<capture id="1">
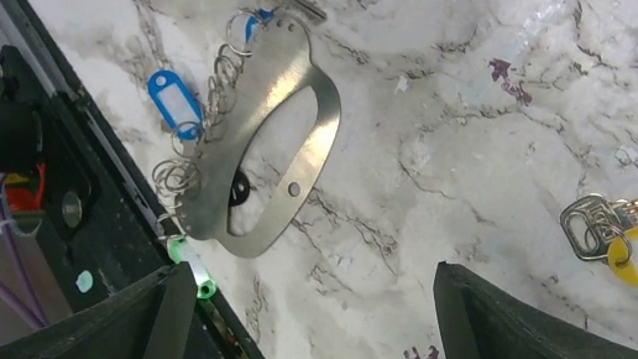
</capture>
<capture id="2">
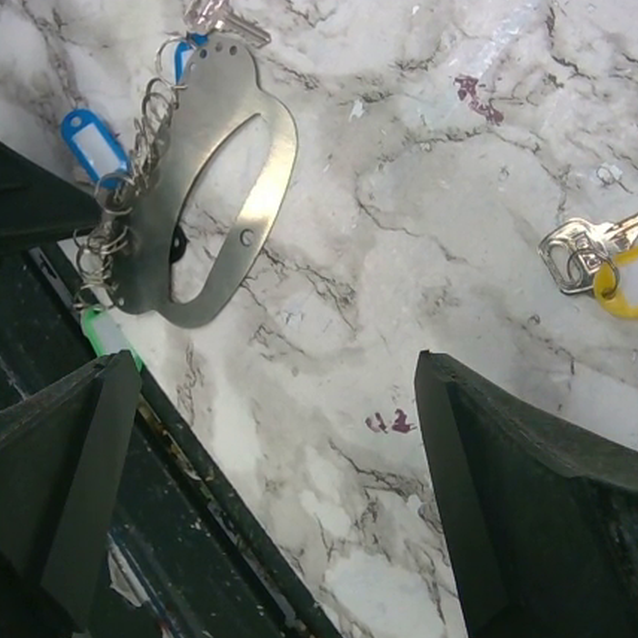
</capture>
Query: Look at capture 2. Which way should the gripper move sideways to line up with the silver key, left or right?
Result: Left.
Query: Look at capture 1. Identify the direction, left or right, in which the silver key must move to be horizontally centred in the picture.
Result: Left.
